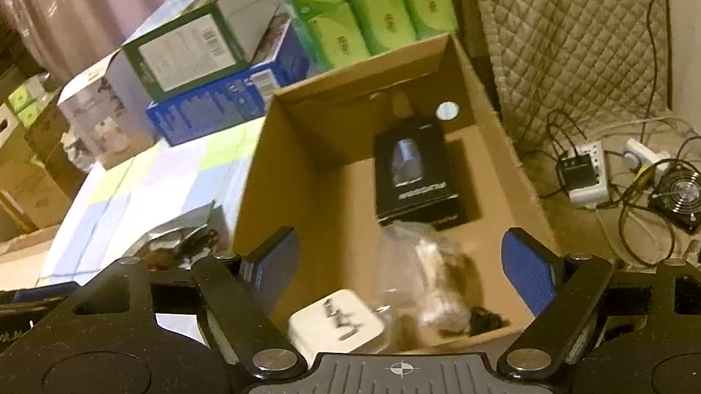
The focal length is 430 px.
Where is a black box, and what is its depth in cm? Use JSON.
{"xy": [413, 189], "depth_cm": 41.1}
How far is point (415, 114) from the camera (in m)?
0.507
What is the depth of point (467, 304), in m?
0.321
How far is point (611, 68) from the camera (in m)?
0.816
